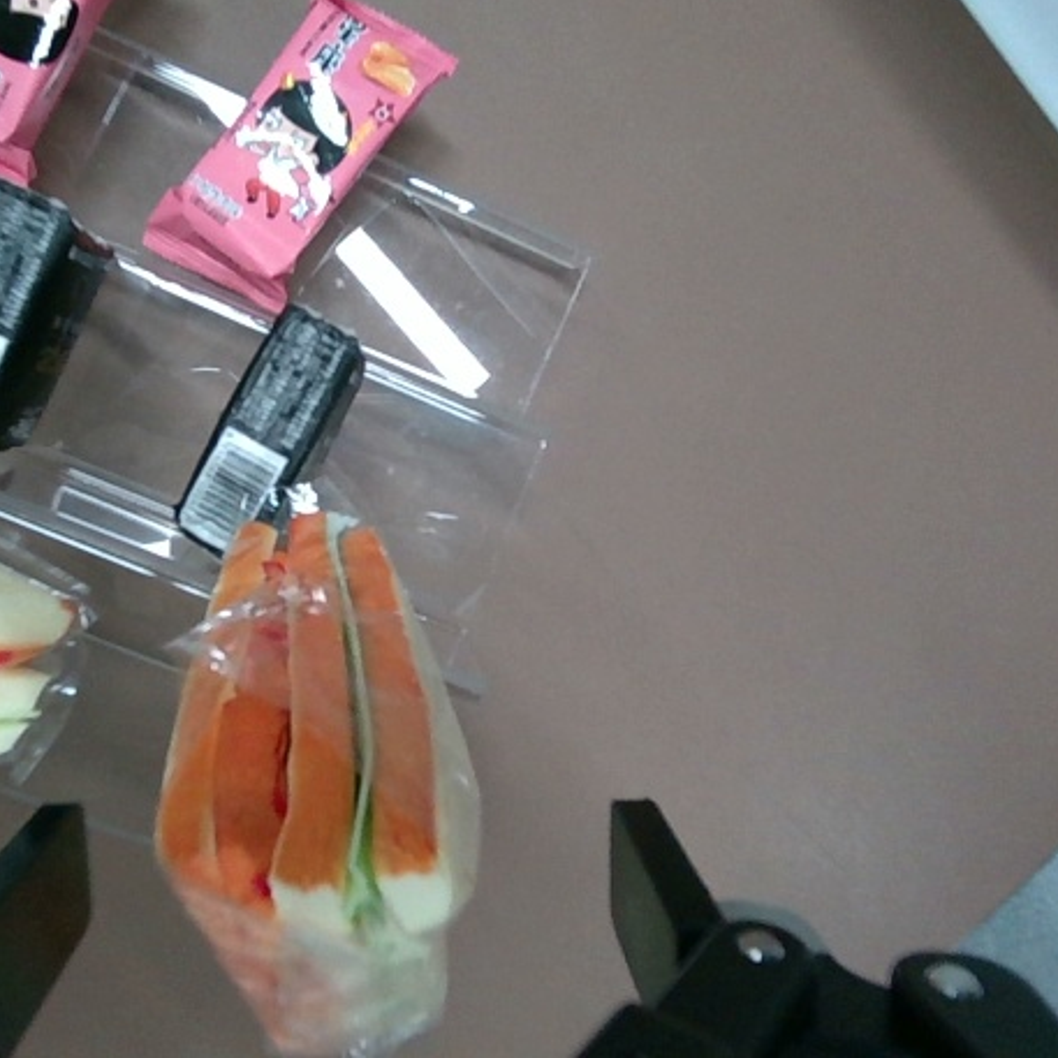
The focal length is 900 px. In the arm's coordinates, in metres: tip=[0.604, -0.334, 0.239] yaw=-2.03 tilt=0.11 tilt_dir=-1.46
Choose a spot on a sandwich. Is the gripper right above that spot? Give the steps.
Sandwich: pixel (322, 806)
Going straight down, the gripper lands at: (357, 809)
Offset right in the image ≈ -0.006 m
Offset up in the image ≈ -0.001 m
Image right, in the arm's axes = (cos(yaw), sin(yaw)) = (cos(-2.03), sin(-2.03)) = (-0.443, -0.896)
Image up, in the arm's axes = (-sin(yaw), cos(yaw)) = (0.896, -0.443)
Move = offset right * image right + offset up * image up = -0.006 * (-0.443, -0.896) + (-0.001) * (0.896, -0.443) = (0.002, 0.006) m
Target = tip + move = (0.604, -0.334) + (0.002, 0.006) = (0.606, -0.328) m
Length of the move = sqrt(0.002^2 + 0.006^2) = 0.006 m
Lined up (within 0.02 m)? 0.006 < 0.02, so yes
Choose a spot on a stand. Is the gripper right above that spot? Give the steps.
Stand: pixel (461, 420)
Going straight down, the gripper lands at: (357, 809)
Offset right in the image ≈ 0.054 m
Offset up in the image ≈ 0.073 m
Image right, in the arm's axes = (cos(yaw), sin(yaw)) = (cos(-2.03), sin(-2.03)) = (-0.443, -0.896)
Image up, in the arm's axes = (-sin(yaw), cos(yaw)) = (0.896, -0.443)
Move = offset right * image right + offset up * image up = 0.054 * (-0.443, -0.896) + 0.073 * (0.896, -0.443) = (0.041, -0.081) m
Target = tip + move = (0.604, -0.334) + (0.041, -0.081) = (0.645, -0.415) m
Length of the move = sqrt(0.041^2 + (-0.081)^2) = 0.091 m
Lined up (within 0.02 m)? 0.091 >= 0.02, so no
